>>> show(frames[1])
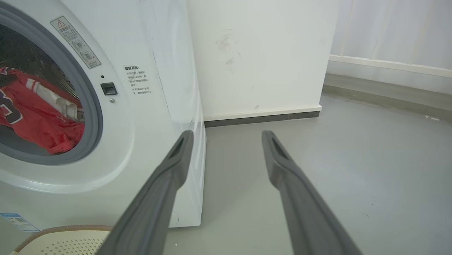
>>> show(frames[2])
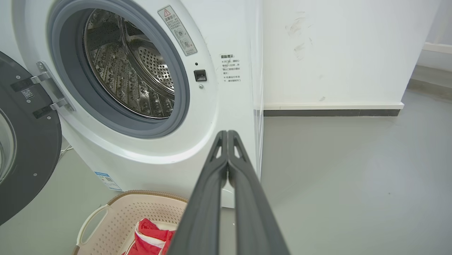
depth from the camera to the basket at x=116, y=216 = 539 mm
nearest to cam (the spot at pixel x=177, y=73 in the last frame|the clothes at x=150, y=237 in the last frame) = The spot at pixel x=177, y=73 in the last frame
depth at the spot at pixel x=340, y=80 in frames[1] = 1364 mm
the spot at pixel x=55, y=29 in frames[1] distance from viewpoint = 254 mm
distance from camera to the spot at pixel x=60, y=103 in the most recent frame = 454 mm
